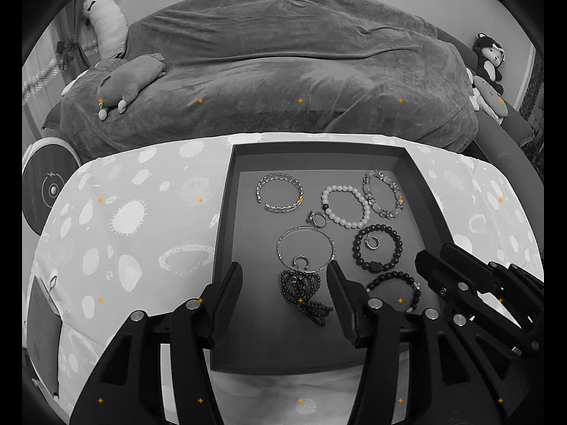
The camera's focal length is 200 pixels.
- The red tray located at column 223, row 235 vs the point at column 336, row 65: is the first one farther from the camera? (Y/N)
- N
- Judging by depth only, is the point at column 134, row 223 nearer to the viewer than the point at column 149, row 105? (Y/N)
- Y
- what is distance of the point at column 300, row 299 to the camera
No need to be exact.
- The camera is 0.18 metres from the point at column 300, row 299.
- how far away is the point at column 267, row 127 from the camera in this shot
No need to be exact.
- Roughly 0.71 metres from the viewpoint.
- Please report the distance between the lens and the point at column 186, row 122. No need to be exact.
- It's about 0.65 metres away.
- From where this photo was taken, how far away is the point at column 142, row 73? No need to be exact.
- It's about 0.60 metres away.
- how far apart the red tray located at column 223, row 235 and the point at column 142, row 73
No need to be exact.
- Best guess: 1.01 metres.
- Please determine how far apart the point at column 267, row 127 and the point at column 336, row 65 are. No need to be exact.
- approx 0.48 metres
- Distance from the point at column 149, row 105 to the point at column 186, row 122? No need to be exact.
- Estimated: 0.20 metres.
